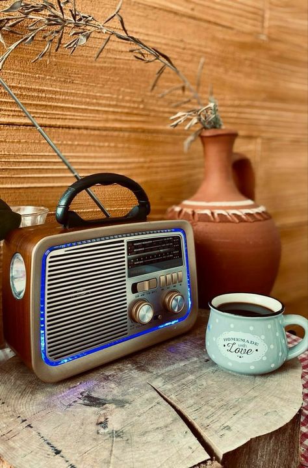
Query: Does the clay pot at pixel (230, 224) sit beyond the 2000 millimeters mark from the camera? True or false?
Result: false
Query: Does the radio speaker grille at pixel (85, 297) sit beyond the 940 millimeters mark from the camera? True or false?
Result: false
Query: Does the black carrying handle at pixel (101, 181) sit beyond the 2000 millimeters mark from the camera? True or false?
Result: false
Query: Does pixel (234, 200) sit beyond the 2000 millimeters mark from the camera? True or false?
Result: false
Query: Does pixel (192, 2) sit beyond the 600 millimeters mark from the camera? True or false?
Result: true
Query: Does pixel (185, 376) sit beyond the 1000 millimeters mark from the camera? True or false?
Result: false
